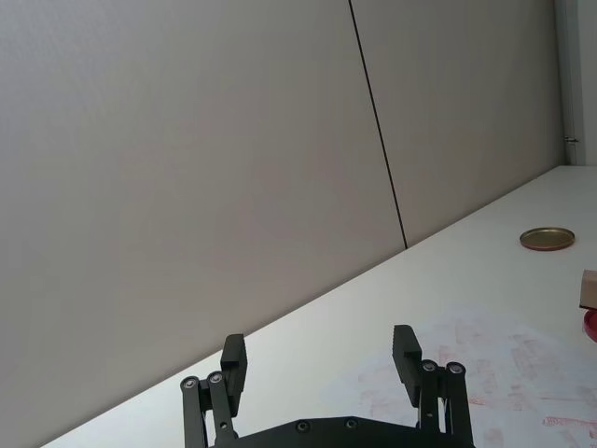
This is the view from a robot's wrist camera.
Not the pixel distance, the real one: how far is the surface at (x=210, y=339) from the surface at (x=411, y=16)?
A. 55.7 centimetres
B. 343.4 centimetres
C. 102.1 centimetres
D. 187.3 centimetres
A.
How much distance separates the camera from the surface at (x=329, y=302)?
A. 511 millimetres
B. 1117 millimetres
A.
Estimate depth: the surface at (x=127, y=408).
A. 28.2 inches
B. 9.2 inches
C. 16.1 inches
C.
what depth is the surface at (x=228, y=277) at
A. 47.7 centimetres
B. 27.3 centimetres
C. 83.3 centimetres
A.
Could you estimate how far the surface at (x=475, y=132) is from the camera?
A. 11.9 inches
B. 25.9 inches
B.
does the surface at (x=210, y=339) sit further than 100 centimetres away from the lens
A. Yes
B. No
B.
